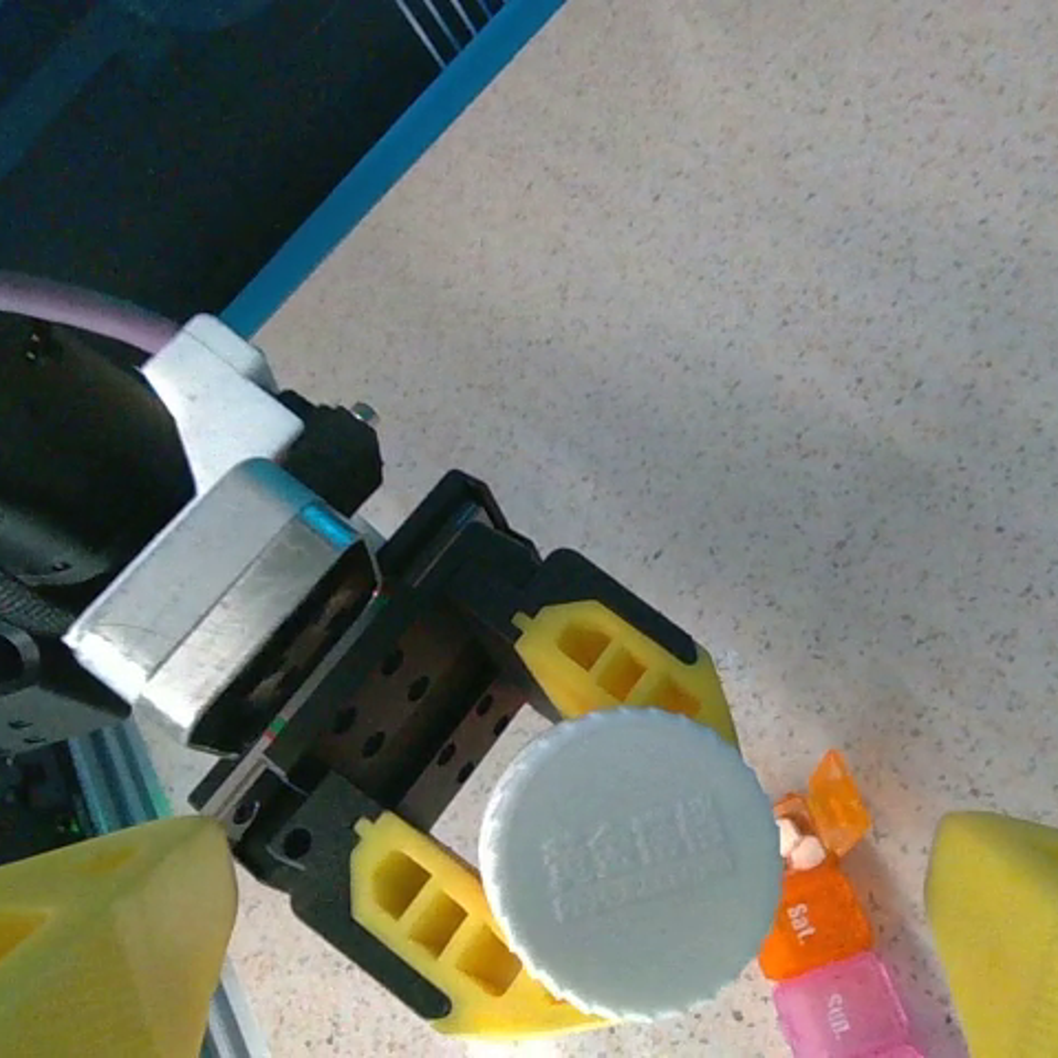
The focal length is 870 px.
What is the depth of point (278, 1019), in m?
0.405
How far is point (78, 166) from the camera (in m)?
0.591
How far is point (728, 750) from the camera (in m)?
0.123
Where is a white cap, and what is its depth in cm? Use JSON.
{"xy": [629, 843], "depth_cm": 11.7}
